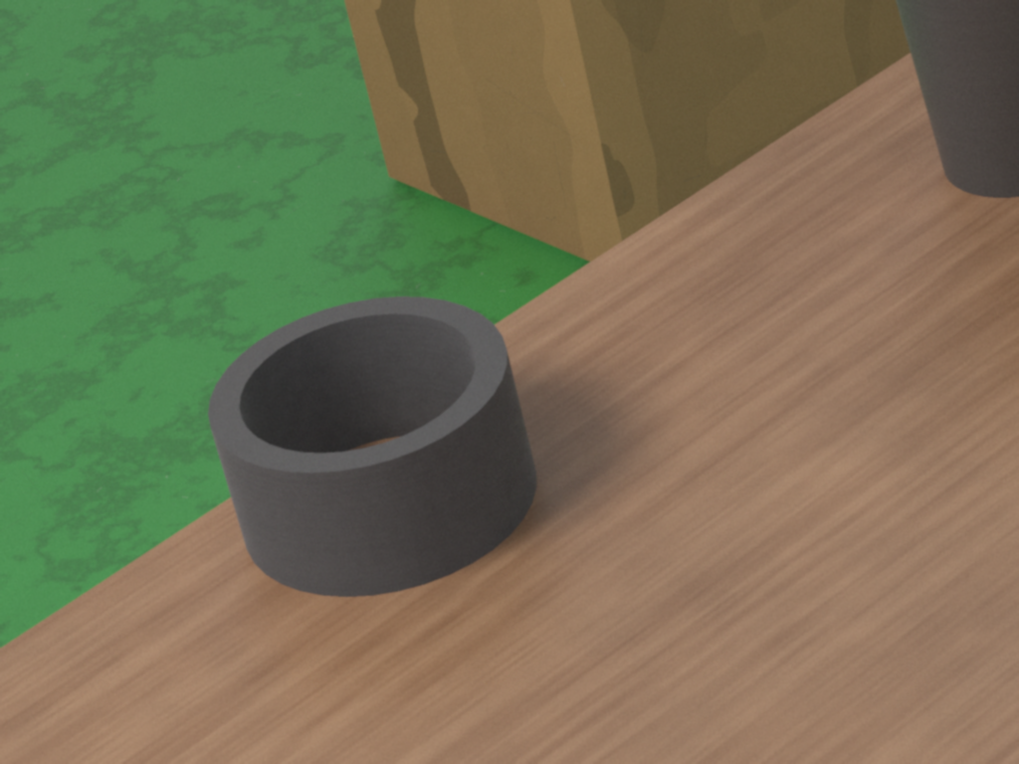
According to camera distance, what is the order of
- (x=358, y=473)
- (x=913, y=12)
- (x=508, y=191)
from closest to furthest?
(x=358, y=473) < (x=913, y=12) < (x=508, y=191)

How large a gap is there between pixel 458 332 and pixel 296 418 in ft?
0.212

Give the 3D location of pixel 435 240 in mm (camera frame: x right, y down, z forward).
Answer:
(-55, -105, 2744)

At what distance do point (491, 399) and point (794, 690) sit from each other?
0.462 feet

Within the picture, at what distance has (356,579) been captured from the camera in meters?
1.145

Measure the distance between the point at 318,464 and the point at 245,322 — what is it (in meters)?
1.581

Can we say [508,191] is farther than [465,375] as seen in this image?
Yes

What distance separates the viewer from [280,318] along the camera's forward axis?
2.695 metres

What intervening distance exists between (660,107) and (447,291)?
0.694 feet

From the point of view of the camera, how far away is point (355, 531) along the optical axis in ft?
3.720

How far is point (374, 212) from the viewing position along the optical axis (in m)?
2.796

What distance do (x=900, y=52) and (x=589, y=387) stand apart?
1576 millimetres

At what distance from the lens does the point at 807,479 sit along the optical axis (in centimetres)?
115.2

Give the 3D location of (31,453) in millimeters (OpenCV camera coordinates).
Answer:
(-337, 50, 2611)

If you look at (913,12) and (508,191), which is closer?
(913,12)

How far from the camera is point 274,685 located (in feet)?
3.671

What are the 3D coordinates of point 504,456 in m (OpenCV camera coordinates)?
(-0.002, 0.023, 1.150)

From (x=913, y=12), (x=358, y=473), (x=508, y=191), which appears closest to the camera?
(x=358, y=473)

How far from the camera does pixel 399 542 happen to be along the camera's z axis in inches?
44.76

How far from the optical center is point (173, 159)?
2928mm

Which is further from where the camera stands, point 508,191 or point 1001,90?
point 508,191

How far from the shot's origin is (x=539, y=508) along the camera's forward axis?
3.832 feet

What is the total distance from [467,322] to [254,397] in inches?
2.83
